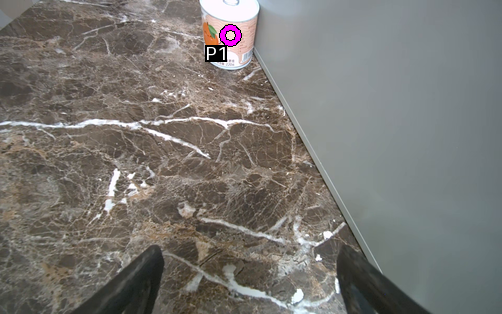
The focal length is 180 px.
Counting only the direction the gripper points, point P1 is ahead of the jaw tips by 0.200 metres.
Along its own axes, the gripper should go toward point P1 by 0.019 metres left and 0.117 metres up.
